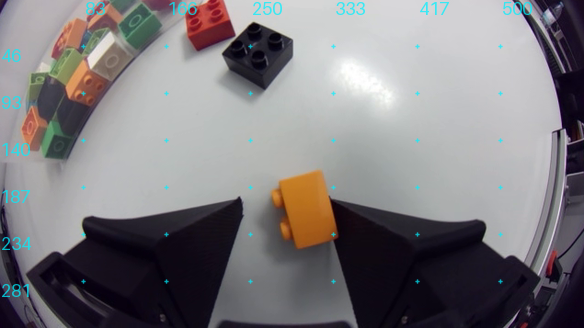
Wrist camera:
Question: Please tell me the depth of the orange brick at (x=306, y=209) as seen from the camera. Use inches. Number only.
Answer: 3.5

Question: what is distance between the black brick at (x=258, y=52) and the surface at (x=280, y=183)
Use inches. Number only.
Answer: 2.9

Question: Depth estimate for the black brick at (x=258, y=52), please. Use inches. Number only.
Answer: 4.1

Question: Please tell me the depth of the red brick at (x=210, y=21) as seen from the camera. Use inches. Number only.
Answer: 4.3

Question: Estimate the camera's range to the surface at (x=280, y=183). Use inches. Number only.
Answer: 3.5

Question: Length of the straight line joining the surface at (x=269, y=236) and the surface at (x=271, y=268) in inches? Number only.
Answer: 0.8

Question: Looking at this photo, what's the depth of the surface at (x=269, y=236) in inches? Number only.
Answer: 4.6

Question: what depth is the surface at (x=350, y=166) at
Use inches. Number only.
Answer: 4.7

